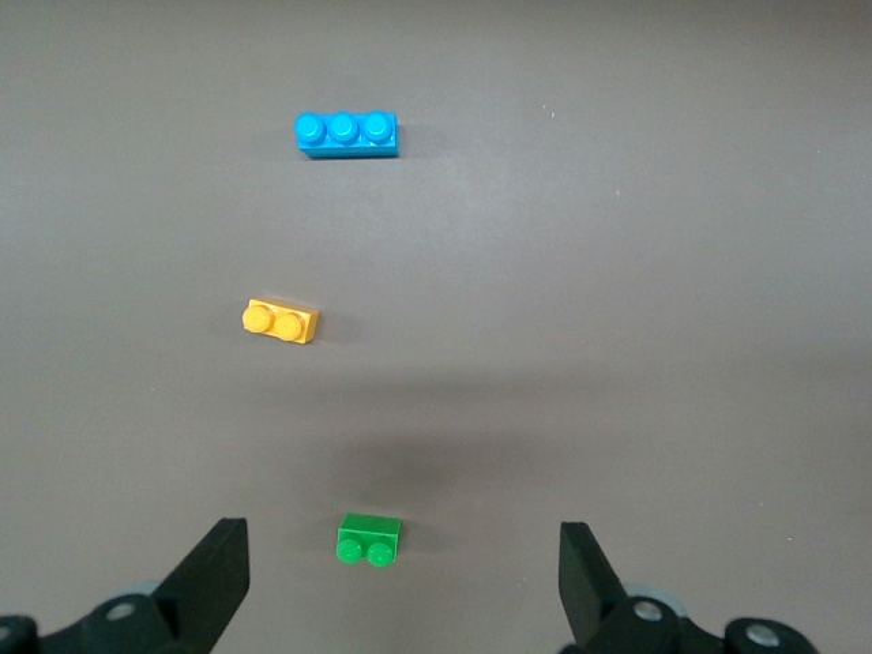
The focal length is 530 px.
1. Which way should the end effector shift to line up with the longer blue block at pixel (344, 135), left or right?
Left.
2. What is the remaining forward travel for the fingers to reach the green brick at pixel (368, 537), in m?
0.368 m.
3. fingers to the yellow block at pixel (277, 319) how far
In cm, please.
38.8 cm.
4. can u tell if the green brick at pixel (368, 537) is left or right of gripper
Left.
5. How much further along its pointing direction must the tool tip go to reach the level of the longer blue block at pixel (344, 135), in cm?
34.5 cm.
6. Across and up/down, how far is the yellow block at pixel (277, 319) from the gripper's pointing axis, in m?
0.149 m left, then 0.044 m up.
